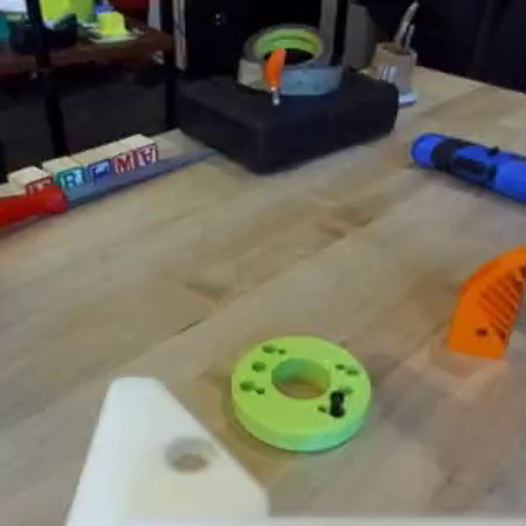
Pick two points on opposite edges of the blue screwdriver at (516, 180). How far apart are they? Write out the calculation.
Actual size ≈ 4.1 cm
Opposite edges: (511, 198), (523, 158)
Size in the image = √((523 − 511)² + (198 − 158)²) = 42 px
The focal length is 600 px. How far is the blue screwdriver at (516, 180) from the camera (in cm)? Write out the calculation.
Depth = focal length × actual size / size in the image = 600 × 4.1 / 42 = 58.6 cm
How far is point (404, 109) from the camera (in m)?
0.85
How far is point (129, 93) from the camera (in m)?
3.44
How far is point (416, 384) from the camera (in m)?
0.41
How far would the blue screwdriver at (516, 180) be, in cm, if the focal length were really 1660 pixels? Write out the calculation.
Depth = focal length × actual size / size in the image = 1660 × 4.1 / 42 = 162.0 cm
